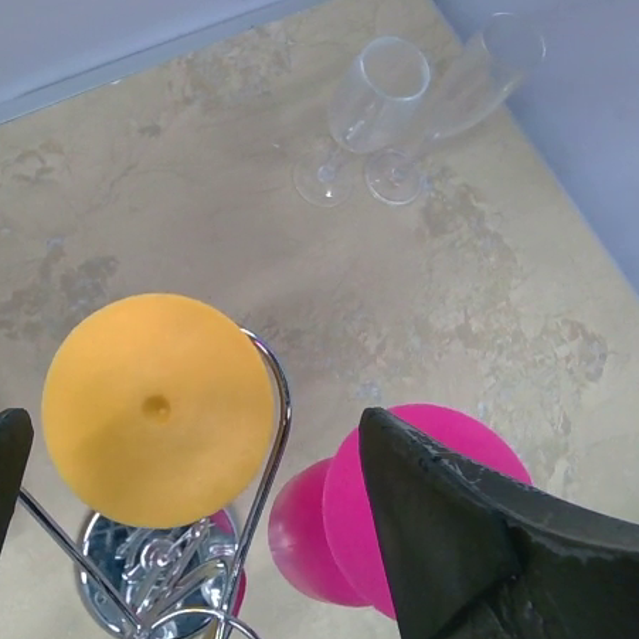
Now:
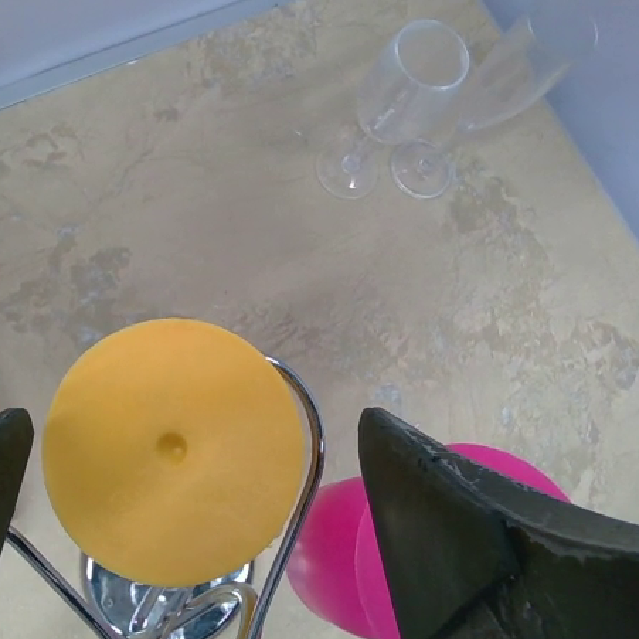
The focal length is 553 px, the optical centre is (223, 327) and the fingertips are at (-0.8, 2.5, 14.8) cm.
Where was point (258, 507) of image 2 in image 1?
[236, 459]
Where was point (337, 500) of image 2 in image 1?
[315, 480]
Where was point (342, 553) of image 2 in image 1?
[318, 524]
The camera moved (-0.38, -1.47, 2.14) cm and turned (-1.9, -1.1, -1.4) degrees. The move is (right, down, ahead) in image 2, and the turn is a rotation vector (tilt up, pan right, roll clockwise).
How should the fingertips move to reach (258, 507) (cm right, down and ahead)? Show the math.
Match in image 1: (236, 459)
Lens distortion: small
With the camera's turn undone = (236, 459) rotated by (1.9, 1.1, 1.4) degrees = (244, 440)
Parallax in y = 440 − 507 = -67 px
Pixels from centre = 440 − 327 = 113 px
Depth = (focal length × move down − pixels from centre × move ahead) / parallax = (553 × (-1.47) − 113 × 2.14) / (-67) = (-812.91 − 241.82) / (-67) = -1054.73 / (-67) = 15.7 cm
Right of the camera = (x − centre x) × depth / focal length = (258 − 223) × 15.7 / 553 = 1.0 cm
Down from the camera = (y − centre y) × depth / focal length = (507 − 327) × 15.7 / 553 = 5.1 cm
Offset = (right, down, depth) − fingertips = (1.0, 5.1, 15.7) − (-0.8, 2.5, 14.8) = (1.8, 2.6, 0.9) cm
Between the fingers? no
